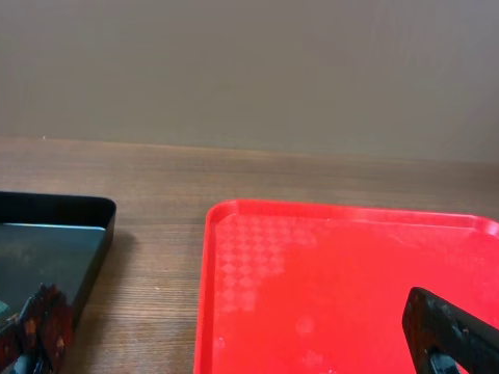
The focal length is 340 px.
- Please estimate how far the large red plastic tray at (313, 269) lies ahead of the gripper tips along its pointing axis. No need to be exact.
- The remaining forward travel before the fingers are even with the large red plastic tray at (313, 269) is 8 inches.
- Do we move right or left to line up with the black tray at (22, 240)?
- The black tray at (22, 240) is positioned to the gripper's left.
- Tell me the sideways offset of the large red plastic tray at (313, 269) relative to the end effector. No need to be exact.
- Lining my fingers up with the large red plastic tray at (313, 269) takes a sideways move of 3 inches right.
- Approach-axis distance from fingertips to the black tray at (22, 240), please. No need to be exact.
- The approach depth from the fingertips to the black tray at (22, 240) is about 9 inches.
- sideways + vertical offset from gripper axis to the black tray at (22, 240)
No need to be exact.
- Aligning the claw with the black tray at (22, 240) in the gripper's frame takes 9 inches left and 5 inches down.
